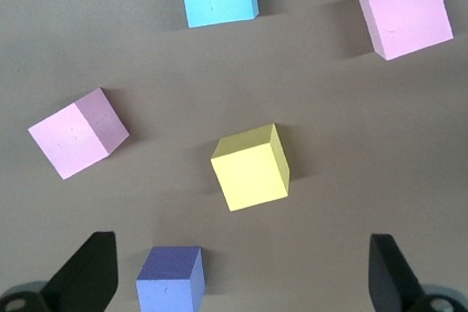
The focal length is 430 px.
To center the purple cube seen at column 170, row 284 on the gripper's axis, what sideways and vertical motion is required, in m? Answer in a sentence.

Move 0.099 meters left and 0.170 meters down.

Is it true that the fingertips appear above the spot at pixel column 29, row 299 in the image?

Yes.

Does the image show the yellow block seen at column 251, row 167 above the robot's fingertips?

Yes.

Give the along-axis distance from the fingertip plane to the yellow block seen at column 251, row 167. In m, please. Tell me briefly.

0.258 meters more.

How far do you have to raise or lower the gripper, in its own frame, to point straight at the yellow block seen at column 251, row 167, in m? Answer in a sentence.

Go 0.030 meters down.

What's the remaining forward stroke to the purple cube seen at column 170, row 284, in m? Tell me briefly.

Roughly 0.290 meters.

